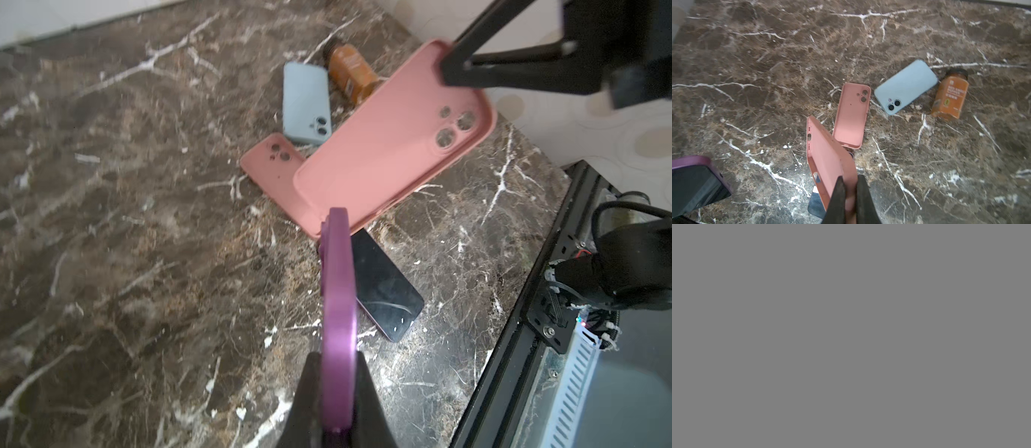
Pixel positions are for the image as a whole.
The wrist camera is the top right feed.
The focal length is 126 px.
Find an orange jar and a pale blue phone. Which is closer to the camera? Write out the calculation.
Orange jar: pixel (950, 97), depth ≈ 26.3 cm
Pale blue phone: pixel (904, 87), depth ≈ 31.1 cm
Comparison: 26.3 < 31.1
Closer: orange jar
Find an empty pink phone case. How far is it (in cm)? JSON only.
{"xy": [825, 155], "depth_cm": 13.6}
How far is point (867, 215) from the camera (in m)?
0.06
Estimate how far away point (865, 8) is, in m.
0.38
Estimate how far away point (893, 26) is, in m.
0.35
